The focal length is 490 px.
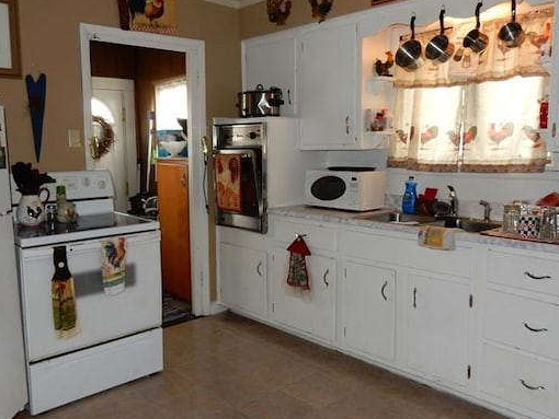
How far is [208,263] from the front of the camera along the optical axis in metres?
4.07

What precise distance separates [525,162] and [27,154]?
9.98ft

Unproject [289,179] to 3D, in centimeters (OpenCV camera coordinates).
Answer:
(8, -22, 370)

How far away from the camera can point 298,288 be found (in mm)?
3427

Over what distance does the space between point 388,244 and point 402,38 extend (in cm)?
149

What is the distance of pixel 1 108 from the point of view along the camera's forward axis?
239 cm

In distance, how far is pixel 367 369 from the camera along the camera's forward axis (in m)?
3.10

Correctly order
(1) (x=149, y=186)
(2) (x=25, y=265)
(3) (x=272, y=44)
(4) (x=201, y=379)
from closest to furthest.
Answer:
1. (2) (x=25, y=265)
2. (4) (x=201, y=379)
3. (3) (x=272, y=44)
4. (1) (x=149, y=186)

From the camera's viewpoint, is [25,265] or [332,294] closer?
[25,265]

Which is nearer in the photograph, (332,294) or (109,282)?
(109,282)

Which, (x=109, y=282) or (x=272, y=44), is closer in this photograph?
(x=109, y=282)

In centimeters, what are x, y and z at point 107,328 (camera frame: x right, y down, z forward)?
(-99, 69, 279)

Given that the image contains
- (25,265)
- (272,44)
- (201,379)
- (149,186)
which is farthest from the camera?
(149,186)

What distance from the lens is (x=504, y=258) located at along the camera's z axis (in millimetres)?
2462

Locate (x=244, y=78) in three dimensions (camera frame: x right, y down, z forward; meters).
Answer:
(-0.29, -1.11, 4.11)

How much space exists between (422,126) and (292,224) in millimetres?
1119

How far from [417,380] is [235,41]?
9.67 feet

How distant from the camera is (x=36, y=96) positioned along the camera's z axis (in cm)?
303

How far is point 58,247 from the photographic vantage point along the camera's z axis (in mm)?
2547

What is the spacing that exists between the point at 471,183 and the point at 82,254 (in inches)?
94.8

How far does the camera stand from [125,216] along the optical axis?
322 centimetres

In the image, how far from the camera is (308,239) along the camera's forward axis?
132 inches

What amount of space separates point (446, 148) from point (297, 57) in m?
1.28
